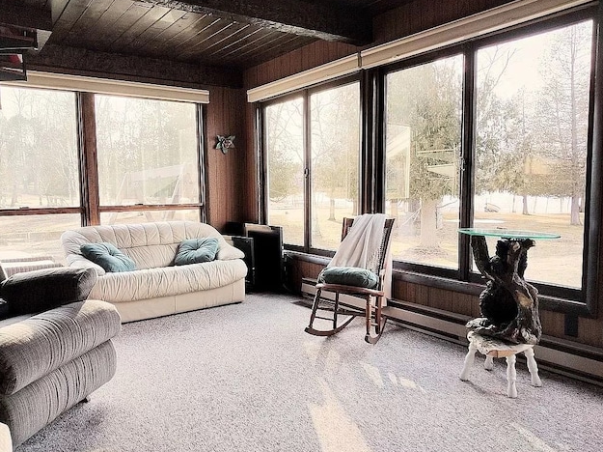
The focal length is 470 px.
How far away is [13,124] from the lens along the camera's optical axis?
14.6 ft

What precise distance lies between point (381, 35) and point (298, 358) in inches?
105

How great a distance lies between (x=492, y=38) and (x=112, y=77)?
371 centimetres

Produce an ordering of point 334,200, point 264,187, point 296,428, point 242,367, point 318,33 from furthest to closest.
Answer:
1. point 264,187
2. point 334,200
3. point 318,33
4. point 242,367
5. point 296,428

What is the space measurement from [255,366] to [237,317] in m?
1.19

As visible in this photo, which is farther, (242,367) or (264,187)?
(264,187)

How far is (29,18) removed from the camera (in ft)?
11.7

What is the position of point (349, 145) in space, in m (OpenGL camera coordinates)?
(0.45, 0.75, -4.36)

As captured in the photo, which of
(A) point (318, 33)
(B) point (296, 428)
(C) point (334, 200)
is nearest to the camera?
(B) point (296, 428)

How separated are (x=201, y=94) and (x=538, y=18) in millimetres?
3663

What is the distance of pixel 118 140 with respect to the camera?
5.00m

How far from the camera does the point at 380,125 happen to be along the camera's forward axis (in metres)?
3.98

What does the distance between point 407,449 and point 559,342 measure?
137cm

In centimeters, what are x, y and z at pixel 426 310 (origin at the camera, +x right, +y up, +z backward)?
(94, -63, -352)

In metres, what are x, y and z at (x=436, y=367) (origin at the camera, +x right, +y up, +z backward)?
(0.83, -0.87, -2.88)

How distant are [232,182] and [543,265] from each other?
3.77m

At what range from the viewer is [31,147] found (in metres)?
4.54

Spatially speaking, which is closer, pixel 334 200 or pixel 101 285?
pixel 101 285

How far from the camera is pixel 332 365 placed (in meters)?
2.93

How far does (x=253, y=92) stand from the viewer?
544 centimetres

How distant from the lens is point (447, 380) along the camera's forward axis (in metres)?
2.68

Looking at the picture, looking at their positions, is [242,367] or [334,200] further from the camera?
[334,200]

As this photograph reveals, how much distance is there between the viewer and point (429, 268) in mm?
3623
